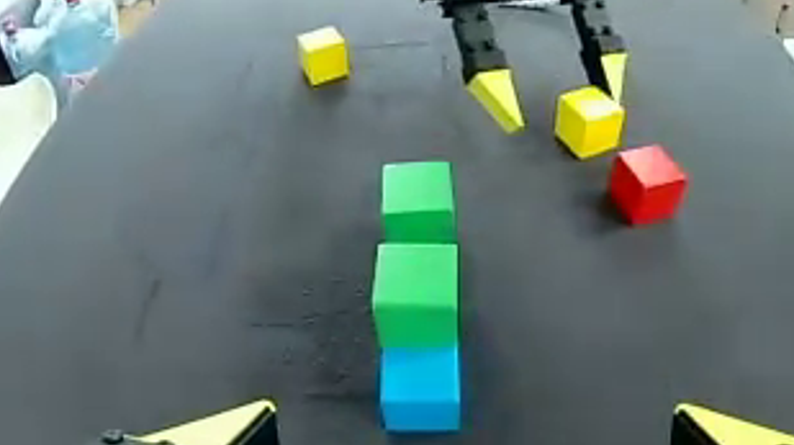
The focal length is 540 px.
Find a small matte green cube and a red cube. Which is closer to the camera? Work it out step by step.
Small matte green cube: pixel (414, 191), depth ≈ 23.0 cm
Red cube: pixel (648, 183), depth ≈ 27.9 cm
Comparison: 23.0 < 27.9
Closer: small matte green cube
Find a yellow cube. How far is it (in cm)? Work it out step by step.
Position in the image: (587, 114)
Endpoints: (556, 123), (623, 123)
Size in pixels = 623 − 556 = 67 px
True size ≈ 4.3 cm
Depth = focal length × true size / size in pixels = 540 × 4.3 / 67 = 34.7 cm
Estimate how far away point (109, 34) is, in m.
1.587
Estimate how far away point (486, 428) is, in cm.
21.7
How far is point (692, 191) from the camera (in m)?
0.320
